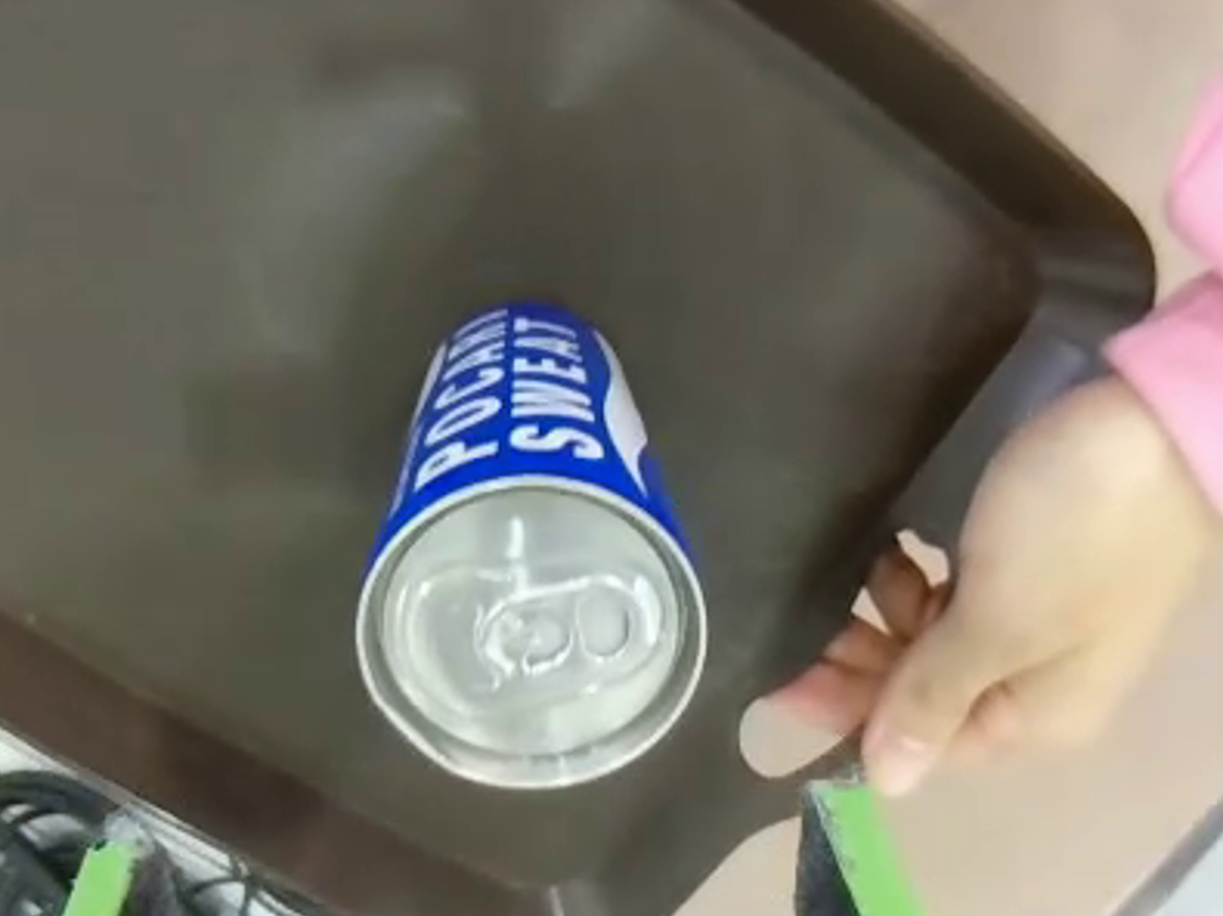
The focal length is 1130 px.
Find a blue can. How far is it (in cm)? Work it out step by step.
Location: (530, 580)
Opposite edges: (391, 506), (704, 604)
Size in the image = √((704 − 391)² + (604 − 506)²) = 328 px
True size ≈ 4.6 cm
Distance from the camera = focal length × true size ÷ size in the image = 1130 × 4.6 ÷ 328 = 15.8 cm
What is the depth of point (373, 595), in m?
0.155
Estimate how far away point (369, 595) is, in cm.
15.5
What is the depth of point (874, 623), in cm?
31.0
